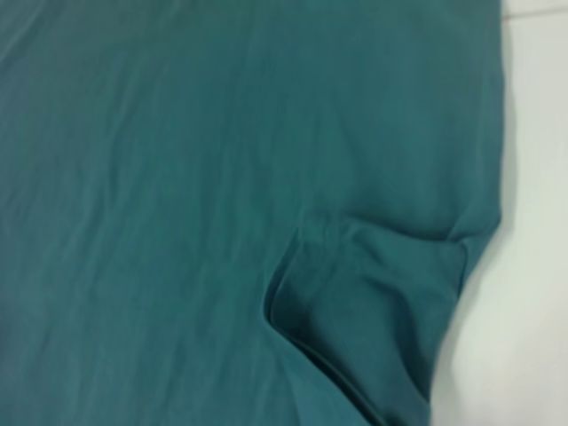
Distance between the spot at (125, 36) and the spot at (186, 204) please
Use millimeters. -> About 177 mm, straight-line.
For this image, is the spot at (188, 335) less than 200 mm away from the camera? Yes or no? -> No
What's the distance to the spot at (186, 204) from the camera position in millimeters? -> Around 335 mm.
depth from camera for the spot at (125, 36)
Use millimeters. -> Its depth is about 429 mm.
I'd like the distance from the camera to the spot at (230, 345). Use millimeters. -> Around 283 mm.
